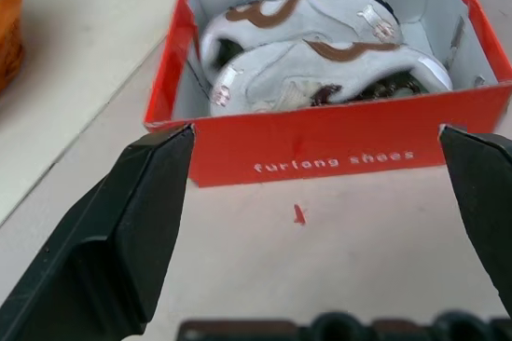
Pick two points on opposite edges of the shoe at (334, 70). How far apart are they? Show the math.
Actual span ≈ 14.2 cm
Endpoints: (214, 85), (433, 58)
Span in the image = √((433 - 214)² + (85 - 58)²) = 221 px
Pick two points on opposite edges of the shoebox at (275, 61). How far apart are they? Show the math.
Actual span ≈ 20.3 cm
Endpoints: (152, 87), (488, 19)
Span in the image = √((488 - 152)² + (87 - 19)²) = 343 px
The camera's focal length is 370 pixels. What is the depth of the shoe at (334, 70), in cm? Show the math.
Depth = focal length × actual span / span in the image = 370 × 14.2 / 221 = 23.8 cm
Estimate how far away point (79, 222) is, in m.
0.061
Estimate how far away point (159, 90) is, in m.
0.226
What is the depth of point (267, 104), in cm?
23.9
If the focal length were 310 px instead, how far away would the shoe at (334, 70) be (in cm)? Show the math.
Depth = focal length × actual span / span in the image = 310 × 14.2 / 221 = 19.9 cm
